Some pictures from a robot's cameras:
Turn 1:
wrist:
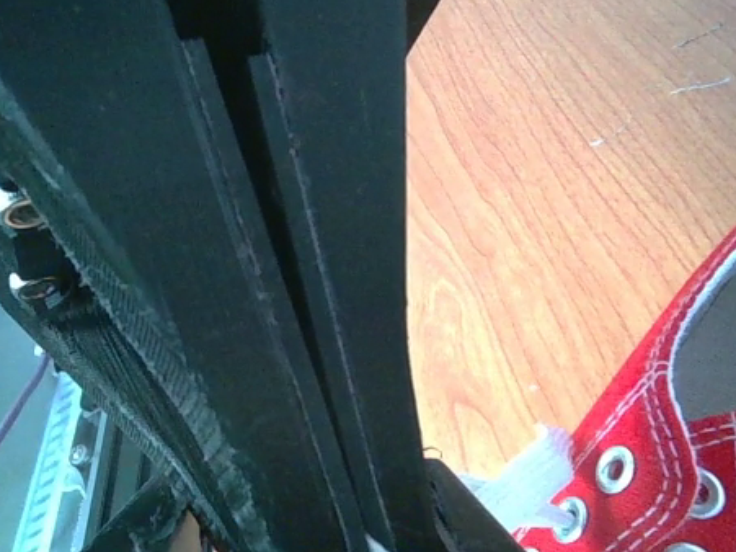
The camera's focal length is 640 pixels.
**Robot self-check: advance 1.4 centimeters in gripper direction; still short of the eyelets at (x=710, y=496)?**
Yes

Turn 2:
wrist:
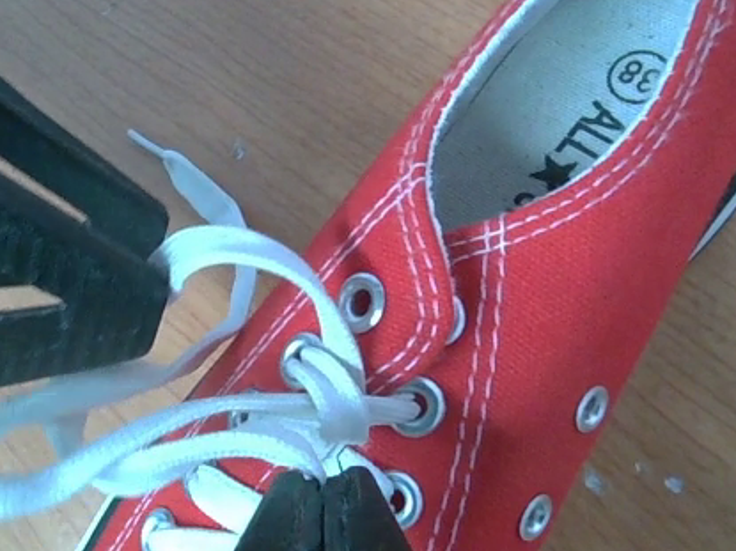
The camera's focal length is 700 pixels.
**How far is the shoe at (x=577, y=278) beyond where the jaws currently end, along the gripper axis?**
About 2.7 centimeters

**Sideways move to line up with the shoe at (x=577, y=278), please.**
4.0 centimeters right

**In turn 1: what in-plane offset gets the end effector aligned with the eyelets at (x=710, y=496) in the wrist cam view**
8.2 centimeters right and 2.4 centimeters down

